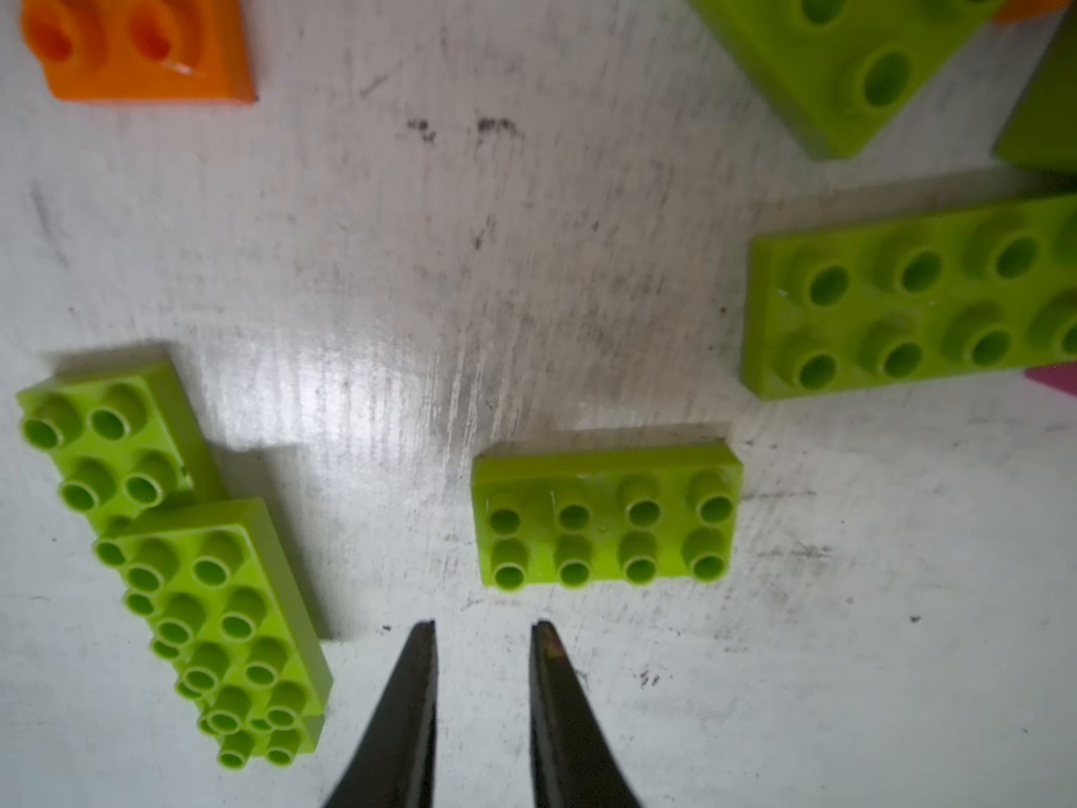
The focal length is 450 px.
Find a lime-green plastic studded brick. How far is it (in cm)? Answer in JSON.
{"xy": [198, 559], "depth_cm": 10.4}
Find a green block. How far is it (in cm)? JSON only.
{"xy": [974, 290], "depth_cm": 8.8}
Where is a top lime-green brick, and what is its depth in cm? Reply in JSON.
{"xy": [839, 60], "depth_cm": 7.5}
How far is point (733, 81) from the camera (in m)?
0.089
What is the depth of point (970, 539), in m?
0.131
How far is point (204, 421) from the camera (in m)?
0.117
